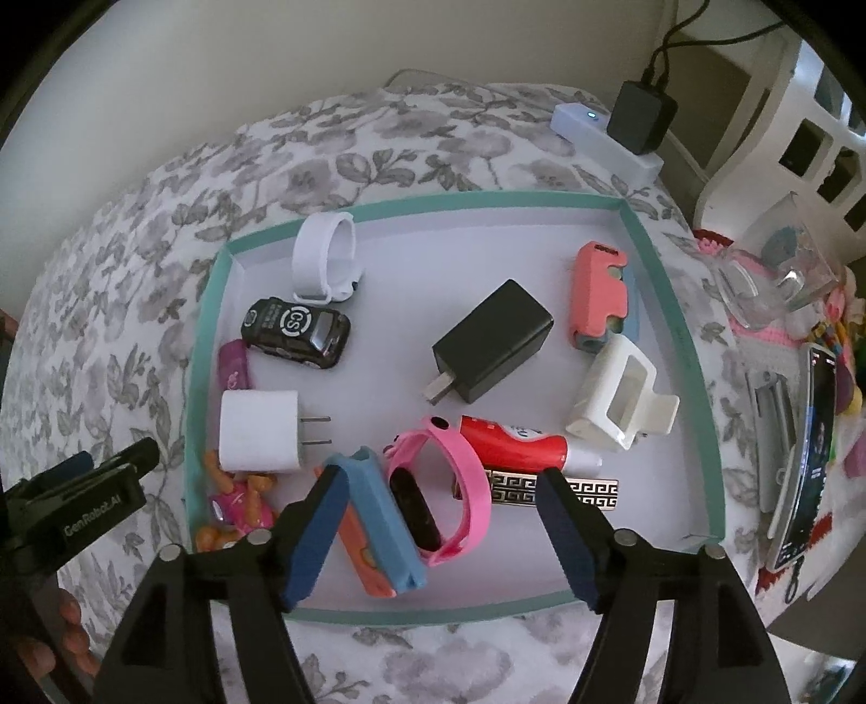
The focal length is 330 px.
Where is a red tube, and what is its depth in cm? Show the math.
Pixel: (506, 448)
Edge pixels: (525, 472), (533, 430)
Size in the image = √((533 − 525)² + (472 − 430)²) = 43 px
True size ≈ 1.9 cm
Depth = focal length × true size ÷ size in the image = 330 × 1.9 ÷ 43 = 14.6 cm
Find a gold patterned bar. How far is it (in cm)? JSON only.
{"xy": [509, 487], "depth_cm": 14.1}
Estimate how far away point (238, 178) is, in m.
0.256
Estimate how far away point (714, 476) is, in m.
0.133
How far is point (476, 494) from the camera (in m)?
0.124
